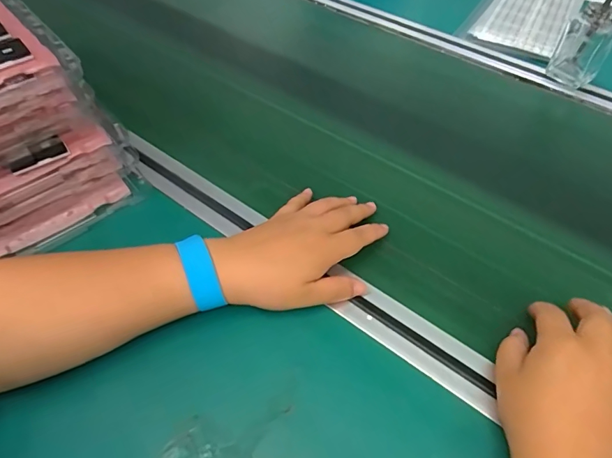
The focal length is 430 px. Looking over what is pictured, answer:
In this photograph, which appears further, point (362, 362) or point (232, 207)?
point (232, 207)

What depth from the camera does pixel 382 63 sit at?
60.6 cm

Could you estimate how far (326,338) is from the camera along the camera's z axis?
34.3cm

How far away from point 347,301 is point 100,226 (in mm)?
247

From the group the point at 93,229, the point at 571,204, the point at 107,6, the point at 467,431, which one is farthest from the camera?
the point at 107,6

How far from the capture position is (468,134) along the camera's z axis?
0.56 meters

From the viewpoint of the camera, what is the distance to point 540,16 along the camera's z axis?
0.66 meters

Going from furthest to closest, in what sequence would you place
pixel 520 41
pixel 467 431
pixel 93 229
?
pixel 520 41, pixel 93 229, pixel 467 431

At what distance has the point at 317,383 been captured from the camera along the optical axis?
32.3 cm

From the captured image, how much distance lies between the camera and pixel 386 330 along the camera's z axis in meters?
0.35

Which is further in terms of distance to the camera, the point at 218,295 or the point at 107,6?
the point at 107,6

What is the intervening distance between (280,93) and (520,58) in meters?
0.36

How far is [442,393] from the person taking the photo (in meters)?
0.32

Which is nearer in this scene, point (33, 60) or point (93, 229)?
point (33, 60)

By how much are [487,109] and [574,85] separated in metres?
0.12

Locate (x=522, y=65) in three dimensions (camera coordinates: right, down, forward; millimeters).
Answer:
(320, -241, 598)

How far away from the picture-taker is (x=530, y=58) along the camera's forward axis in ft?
1.98

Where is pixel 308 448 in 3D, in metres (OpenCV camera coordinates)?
(0.003, 0.148, 0.299)

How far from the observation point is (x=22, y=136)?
1.230 feet

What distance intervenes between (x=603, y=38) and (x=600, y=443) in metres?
0.50

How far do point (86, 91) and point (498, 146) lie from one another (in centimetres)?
47.9

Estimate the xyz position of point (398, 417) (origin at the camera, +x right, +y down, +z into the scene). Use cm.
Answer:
(6.6, 13.3, 30.6)

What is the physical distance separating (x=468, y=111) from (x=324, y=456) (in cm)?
46.8
